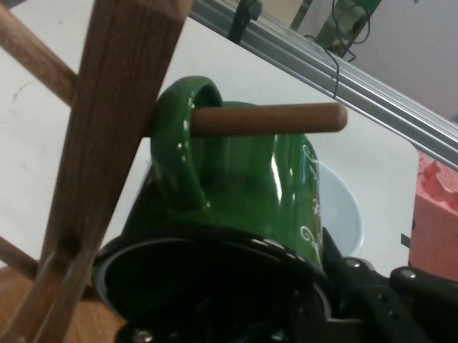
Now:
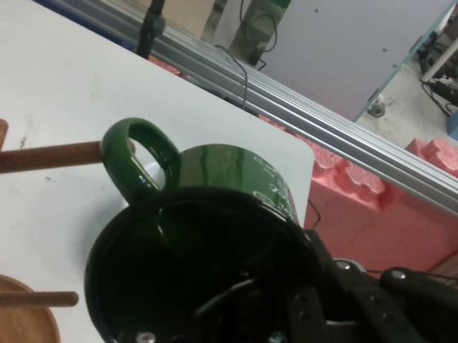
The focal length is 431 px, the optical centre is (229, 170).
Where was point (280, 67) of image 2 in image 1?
[370, 61]
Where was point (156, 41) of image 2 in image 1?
[246, 30]
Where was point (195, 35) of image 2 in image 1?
[284, 24]
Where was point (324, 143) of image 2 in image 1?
[419, 144]
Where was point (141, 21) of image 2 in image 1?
[233, 10]
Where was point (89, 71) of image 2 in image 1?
[186, 56]
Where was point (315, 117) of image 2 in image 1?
[412, 115]
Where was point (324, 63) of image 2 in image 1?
[420, 58]
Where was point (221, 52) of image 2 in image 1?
[311, 42]
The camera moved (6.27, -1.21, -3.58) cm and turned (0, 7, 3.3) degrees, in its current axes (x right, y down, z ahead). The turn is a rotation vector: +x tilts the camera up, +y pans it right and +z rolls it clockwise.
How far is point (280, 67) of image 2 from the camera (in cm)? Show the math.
In image 1: (370, 61)
Lens distortion: small
With the camera's turn undone = (370, 61) rotated by (0, -7, -3.3) degrees = (307, 58)
Parallax in x = 307 - 280 = 27 px
Pixels from centre = 307 - 229 = 78 px
Depth = (focal length · move right - pixels from centre · move ahead) / parallax = (431 · 6.27 - 78 · (-3.58)) / 27 = (2702.37 - (-279.24)) / 27 = 2981.61 / 27 = 110.4 cm
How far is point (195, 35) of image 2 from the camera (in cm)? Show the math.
In image 1: (284, 24)
Lens distortion: small
With the camera's turn undone = (284, 24) rotated by (0, -7, -3.3) degrees = (223, 24)
Parallax in x = 223 - 195 = 28 px
Pixels from centre = 223 - 229 = -6 px
Depth = (focal length · move right - pixels from centre · move ahead) / parallax = (431 · 6.27 - (-6) · (-3.58)) / 28 = (2702.37 - 21.48) / 28 = 2680.89 / 28 = 95.7 cm
